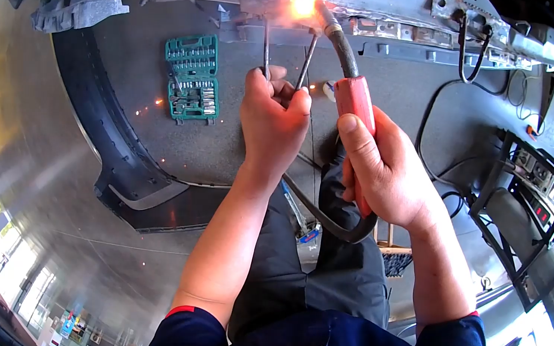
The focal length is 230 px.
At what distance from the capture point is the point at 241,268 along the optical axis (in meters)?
0.297

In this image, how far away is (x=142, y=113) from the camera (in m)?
1.044

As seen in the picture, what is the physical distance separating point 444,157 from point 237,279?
126.4 centimetres

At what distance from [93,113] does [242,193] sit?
1151 millimetres

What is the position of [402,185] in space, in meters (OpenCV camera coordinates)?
(0.108, 0.011, 0.176)

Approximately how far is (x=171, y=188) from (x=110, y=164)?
40.3cm

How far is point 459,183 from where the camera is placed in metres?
1.085

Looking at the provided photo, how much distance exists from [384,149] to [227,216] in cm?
20.0

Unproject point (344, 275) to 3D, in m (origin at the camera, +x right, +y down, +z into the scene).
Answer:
(0.164, 0.247, 0.497)

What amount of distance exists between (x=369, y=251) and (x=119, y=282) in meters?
2.590

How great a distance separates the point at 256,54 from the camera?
879mm

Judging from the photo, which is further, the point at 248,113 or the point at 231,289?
the point at 231,289

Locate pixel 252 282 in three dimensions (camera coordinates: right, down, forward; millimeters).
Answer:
(-60, 264, 506)

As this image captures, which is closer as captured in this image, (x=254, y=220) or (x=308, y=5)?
(x=308, y=5)

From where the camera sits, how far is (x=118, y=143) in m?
0.998

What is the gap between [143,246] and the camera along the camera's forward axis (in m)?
1.526

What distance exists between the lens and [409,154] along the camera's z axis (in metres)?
0.188

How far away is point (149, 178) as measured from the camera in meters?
1.069

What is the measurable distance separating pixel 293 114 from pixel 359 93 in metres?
0.091

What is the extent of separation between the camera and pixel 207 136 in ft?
3.526
